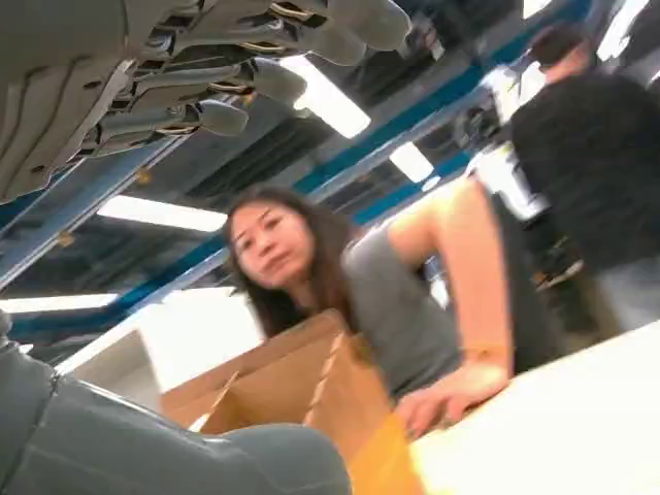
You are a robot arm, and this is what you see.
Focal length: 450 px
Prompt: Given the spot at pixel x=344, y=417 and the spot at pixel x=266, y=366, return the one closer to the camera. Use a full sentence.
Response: Of the two, the spot at pixel x=344, y=417 and the spot at pixel x=266, y=366, the one nearest the camera is the spot at pixel x=344, y=417.

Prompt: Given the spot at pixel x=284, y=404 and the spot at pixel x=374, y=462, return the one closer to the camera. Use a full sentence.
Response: Of the two, the spot at pixel x=284, y=404 and the spot at pixel x=374, y=462, the one nearest the camera is the spot at pixel x=374, y=462.

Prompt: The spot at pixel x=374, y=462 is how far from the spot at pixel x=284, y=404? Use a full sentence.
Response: The real-world distance between the spot at pixel x=284, y=404 and the spot at pixel x=374, y=462 is approximately 0.084 metres.

